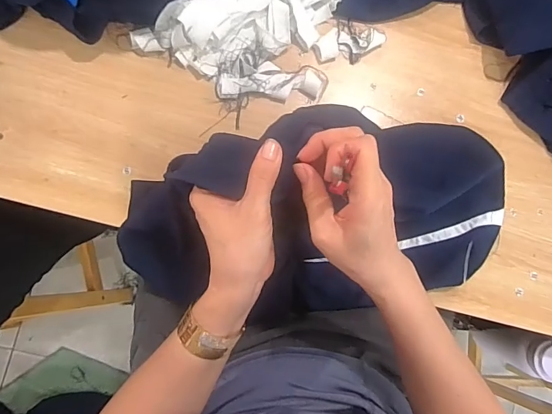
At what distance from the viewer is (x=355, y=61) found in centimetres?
54.1

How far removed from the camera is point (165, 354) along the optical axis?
1.102ft

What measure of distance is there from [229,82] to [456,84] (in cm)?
31.2

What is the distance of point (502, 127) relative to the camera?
21.20 inches

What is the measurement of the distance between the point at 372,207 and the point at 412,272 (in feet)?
0.293

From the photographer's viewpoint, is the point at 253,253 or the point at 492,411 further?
the point at 492,411

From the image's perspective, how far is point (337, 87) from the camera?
538 millimetres

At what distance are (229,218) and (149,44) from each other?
320 mm

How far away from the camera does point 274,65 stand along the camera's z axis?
528mm

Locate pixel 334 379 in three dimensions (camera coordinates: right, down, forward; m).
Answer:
(0.061, 0.180, 0.413)

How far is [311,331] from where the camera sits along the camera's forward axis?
0.490 meters

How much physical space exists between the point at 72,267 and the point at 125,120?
2.873 feet

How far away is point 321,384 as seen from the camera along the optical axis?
410mm

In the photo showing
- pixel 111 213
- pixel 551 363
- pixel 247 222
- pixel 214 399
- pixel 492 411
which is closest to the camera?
pixel 247 222

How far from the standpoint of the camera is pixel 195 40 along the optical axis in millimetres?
502

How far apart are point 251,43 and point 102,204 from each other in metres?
0.276

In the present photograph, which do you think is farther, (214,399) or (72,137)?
(72,137)

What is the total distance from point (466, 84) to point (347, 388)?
42.8 centimetres

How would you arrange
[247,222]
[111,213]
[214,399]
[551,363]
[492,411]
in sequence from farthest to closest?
1. [551,363]
2. [111,213]
3. [214,399]
4. [492,411]
5. [247,222]

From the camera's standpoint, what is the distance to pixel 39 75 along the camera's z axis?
52.8 centimetres

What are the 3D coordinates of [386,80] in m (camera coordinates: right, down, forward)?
(0.152, -0.174, 0.542)

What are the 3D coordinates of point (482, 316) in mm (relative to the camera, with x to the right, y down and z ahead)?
(275, 146, 515)

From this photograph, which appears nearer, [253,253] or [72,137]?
[253,253]
